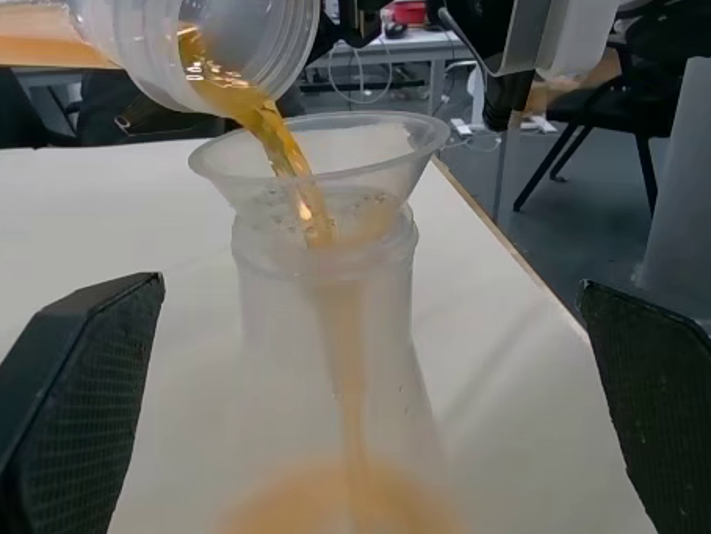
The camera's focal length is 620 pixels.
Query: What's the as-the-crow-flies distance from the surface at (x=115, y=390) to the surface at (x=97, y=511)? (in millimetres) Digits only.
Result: 15
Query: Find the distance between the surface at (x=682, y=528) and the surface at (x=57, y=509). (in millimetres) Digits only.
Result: 73
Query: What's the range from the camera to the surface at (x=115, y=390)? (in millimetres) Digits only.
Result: 77
